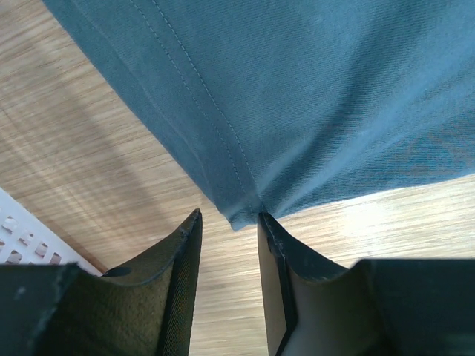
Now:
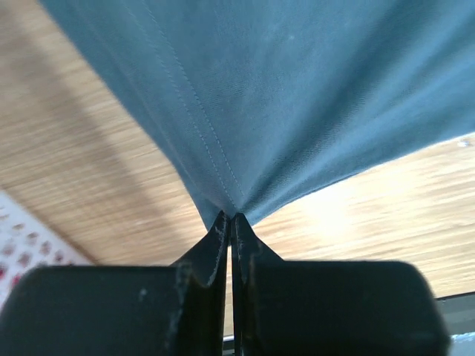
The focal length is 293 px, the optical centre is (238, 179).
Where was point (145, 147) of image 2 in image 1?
[156, 158]
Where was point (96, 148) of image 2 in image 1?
[106, 159]
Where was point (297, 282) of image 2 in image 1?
on the gripper
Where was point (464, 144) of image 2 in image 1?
out of view
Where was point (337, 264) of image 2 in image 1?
on the gripper
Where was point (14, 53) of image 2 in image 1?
[19, 58]
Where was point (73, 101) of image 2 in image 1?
[79, 109]
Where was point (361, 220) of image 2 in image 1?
[403, 248]
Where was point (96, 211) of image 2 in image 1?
[109, 224]
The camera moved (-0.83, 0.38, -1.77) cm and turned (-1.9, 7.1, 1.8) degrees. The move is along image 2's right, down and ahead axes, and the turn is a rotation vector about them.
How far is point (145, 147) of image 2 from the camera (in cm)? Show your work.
In image 1: (156, 158)
Lens distortion: small
With the camera's turn undone = (156, 158) rotated by (1.9, -7.1, -1.8) degrees = (114, 150)
Parallax in x = 114 − 145 = -31 px
Pixels from centre = 114 − 238 = -124 px
Depth = (focal length × move right − pixels from centre × move ahead) / parallax = (293 × (-0.83) − (-124) × (-1.77)) / (-31) = (-243.19 − 219.48) / (-31) = -462.67 / (-31) = 14.9 cm
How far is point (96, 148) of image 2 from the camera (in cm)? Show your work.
In image 1: (106, 159)
Lens distortion: small
With the camera's turn undone = (106, 159) rotated by (1.9, -7.1, -1.8) degrees = (58, 153)
Parallax in x = 58 − 96 = -38 px
Pixels from centre = 58 − 238 = -180 px
Depth = (focal length × move right − pixels from centre × move ahead) / parallax = (293 × (-0.83) − (-180) × (-1.77)) / (-38) = (-243.19 − 318.6) / (-38) = -561.79 / (-38) = 14.8 cm
